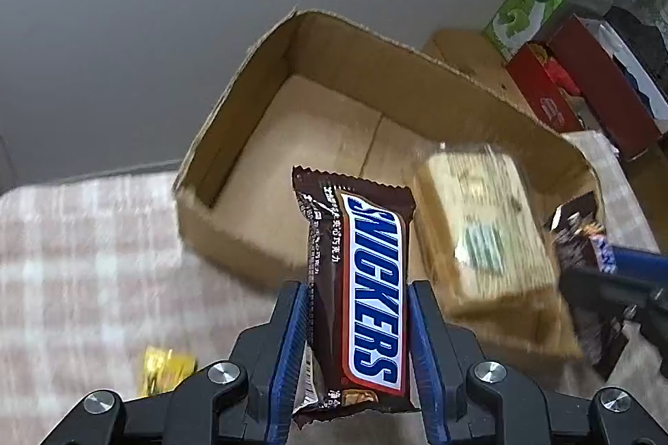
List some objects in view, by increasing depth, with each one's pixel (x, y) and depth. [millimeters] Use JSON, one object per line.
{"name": "yellow candy wrapper", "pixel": [163, 369], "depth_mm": 184}
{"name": "packaged bread", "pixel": [480, 239], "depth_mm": 250}
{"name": "open cardboard box", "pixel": [319, 91], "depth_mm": 310}
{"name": "red box", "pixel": [621, 111], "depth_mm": 705}
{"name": "red box", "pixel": [527, 68], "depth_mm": 809}

